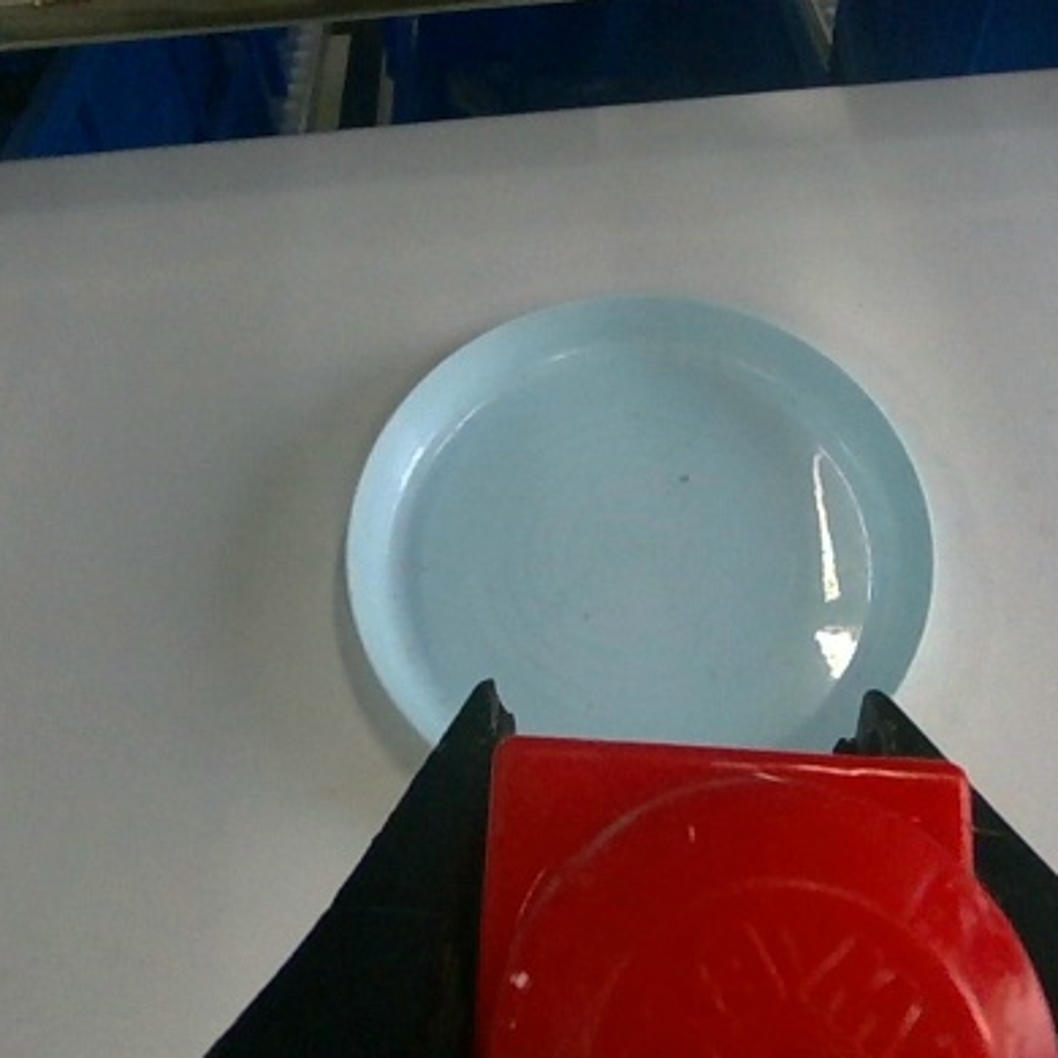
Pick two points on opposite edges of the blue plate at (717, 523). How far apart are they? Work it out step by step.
Physical span: about 18.5 cm
Edge pixels: (351, 518), (929, 526)
Apparent span = sqrt((929 - 351)^2 + (526 - 518)^2) = 578 px
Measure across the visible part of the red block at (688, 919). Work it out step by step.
Physical span: about 3.1 cm
Edge pixels: (481, 919), (1010, 919)
Apparent span = 1010 - 481 = 529 px
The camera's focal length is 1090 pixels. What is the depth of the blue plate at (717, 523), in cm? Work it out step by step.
Distance from the camera = focal length * physical span / apparent span = 1090 * 18.5 / 578 = 34.9 cm
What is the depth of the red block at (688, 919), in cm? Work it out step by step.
Distance from the camera = focal length * physical span / apparent span = 1090 * 3.1 / 529 = 6.4 cm
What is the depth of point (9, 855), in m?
0.315
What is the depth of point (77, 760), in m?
0.328
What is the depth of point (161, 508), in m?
0.372
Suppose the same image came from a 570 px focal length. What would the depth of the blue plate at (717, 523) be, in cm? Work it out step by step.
Distance from the camera = focal length * physical span / apparent span = 570 * 18.5 / 578 = 18.2 cm
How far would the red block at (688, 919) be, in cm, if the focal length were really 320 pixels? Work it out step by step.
Distance from the camera = focal length * physical span / apparent span = 320 * 3.1 / 529 = 1.9 cm
